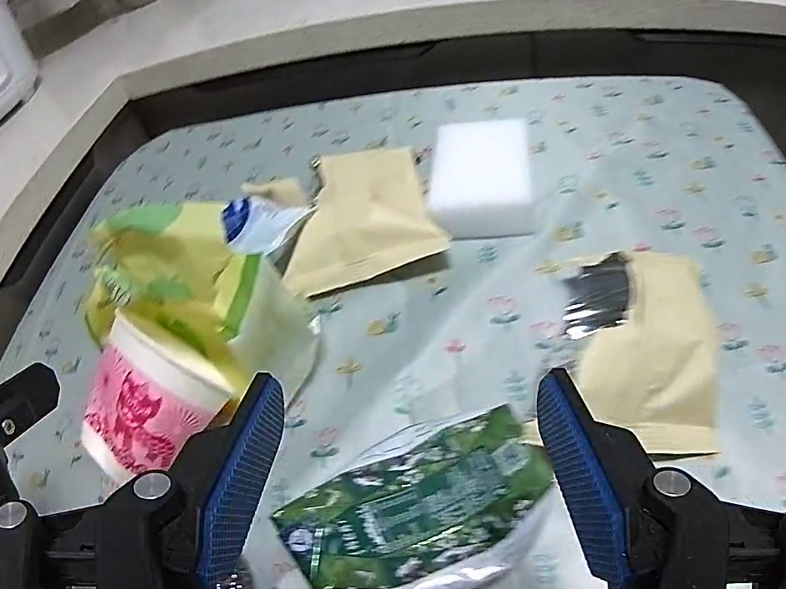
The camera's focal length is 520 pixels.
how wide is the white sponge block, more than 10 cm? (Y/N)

N

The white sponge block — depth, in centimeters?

As far as I can tell, the white sponge block is 35 cm from the camera.

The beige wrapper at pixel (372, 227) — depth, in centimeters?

The beige wrapper at pixel (372, 227) appears at a camera distance of 33 cm.

